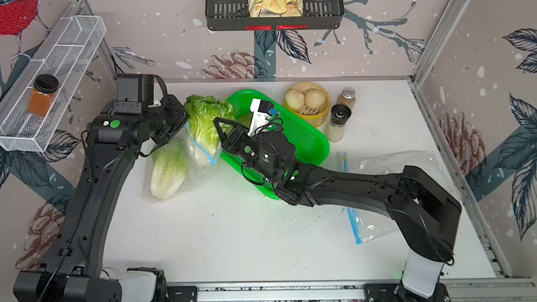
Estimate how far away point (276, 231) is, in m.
0.865
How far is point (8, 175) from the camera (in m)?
0.724
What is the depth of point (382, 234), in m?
0.847
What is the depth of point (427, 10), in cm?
108.6
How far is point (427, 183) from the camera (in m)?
0.504
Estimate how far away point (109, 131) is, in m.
0.497
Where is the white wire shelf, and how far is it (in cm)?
(64, 54), 87.2 cm
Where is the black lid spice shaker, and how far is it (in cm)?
(340, 112), 98.4 cm
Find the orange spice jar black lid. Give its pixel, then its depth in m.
(43, 94), 0.665 m
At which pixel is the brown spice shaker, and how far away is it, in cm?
(347, 97), 104.0 cm
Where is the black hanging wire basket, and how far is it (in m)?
(226, 5), 0.966 m
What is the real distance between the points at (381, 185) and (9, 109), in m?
0.767
